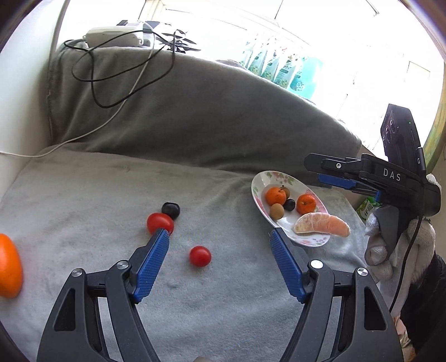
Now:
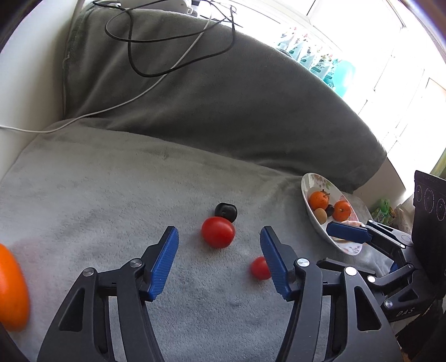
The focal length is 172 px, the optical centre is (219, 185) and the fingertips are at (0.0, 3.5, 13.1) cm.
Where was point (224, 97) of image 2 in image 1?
[173, 113]
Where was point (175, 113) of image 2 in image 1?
[136, 133]
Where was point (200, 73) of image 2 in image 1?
[151, 96]
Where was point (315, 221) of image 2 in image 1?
[264, 215]
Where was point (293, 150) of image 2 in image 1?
[250, 151]
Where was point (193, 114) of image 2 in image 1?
[150, 132]
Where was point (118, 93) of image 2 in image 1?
[91, 120]
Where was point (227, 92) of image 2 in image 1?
[175, 109]
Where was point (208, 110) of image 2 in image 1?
[162, 126]
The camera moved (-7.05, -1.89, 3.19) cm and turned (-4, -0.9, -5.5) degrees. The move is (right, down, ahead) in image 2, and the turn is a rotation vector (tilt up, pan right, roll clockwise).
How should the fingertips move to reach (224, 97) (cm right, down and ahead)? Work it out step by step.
Same point in image 1: (173, 113)
Lens distortion: too large to triangulate
Depth by eye ≈ 23.5 cm
Right of the camera ≈ 0.6 cm
Down from the camera ≈ -13.3 cm
From the fingertips = (right, down, depth) - fingertips = (0.6, -13.3, 23.5) - (0.0, 3.5, 13.1) = (0.6, -16.8, 10.4) cm
Between the fingers? no
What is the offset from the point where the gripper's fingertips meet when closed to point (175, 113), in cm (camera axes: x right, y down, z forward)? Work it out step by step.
Same point in image 1: (136, 133)
Lens distortion: too large to triangulate
Depth by eye ≈ 24.1 cm
Right of the camera ≈ -6.8 cm
Down from the camera ≈ -11.1 cm
From the fingertips = (right, down, depth) - fingertips = (-6.8, -11.1, 24.1) - (0.0, 3.5, 13.1) = (-6.8, -14.6, 11.0) cm
Between the fingers? no
